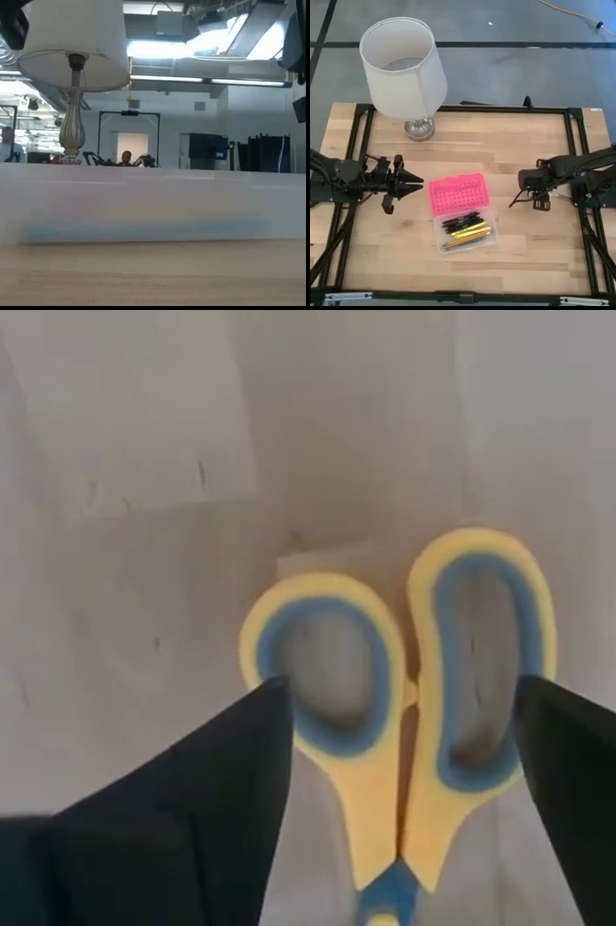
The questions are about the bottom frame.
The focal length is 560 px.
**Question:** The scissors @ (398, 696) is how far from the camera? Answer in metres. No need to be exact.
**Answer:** approximately 0.14 m

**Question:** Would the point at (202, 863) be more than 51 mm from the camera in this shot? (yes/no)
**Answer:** yes

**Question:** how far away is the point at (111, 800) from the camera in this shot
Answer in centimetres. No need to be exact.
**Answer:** approximately 6 cm

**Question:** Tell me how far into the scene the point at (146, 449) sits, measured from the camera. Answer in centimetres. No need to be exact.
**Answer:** approximately 13 cm

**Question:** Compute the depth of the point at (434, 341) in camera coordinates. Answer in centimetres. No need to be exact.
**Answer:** approximately 12 cm

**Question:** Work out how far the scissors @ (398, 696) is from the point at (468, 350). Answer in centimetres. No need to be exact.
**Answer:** approximately 8 cm

